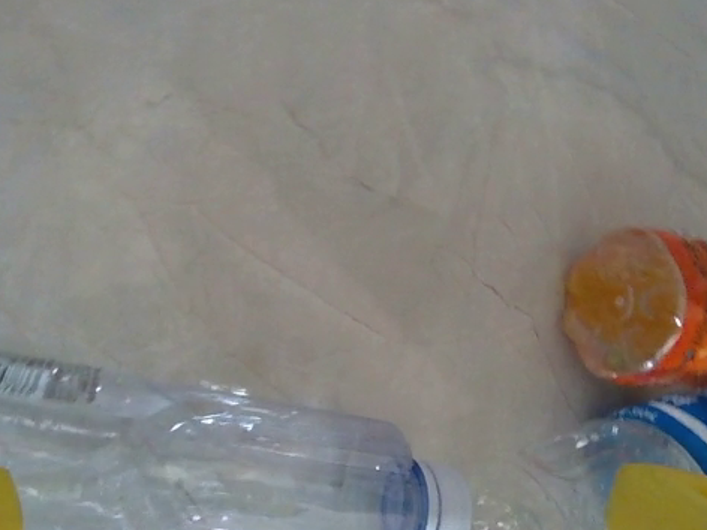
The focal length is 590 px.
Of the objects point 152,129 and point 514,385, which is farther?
point 514,385

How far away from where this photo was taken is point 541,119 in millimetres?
275

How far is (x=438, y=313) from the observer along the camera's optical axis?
247mm

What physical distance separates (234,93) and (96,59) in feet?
0.166

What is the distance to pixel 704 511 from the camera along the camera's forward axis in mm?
75

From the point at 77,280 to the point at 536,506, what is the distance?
0.654 feet

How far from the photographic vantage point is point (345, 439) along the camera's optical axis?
0.207m

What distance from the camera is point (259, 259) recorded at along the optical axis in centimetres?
22.1

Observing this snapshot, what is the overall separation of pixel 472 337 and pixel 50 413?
0.166 meters

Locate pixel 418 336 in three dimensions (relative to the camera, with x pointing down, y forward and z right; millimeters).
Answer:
(29, 243, 26)

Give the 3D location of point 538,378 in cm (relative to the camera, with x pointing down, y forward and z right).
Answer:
(5.0, 26.3, 8.0)

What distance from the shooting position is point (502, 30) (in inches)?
10.69

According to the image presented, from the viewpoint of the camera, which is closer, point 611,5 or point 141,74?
point 141,74

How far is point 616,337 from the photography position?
241 mm

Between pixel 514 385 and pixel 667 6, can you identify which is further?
pixel 667 6

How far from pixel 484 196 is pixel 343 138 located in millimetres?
68

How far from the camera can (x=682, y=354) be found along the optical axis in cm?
22.0

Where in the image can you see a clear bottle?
[176,479]
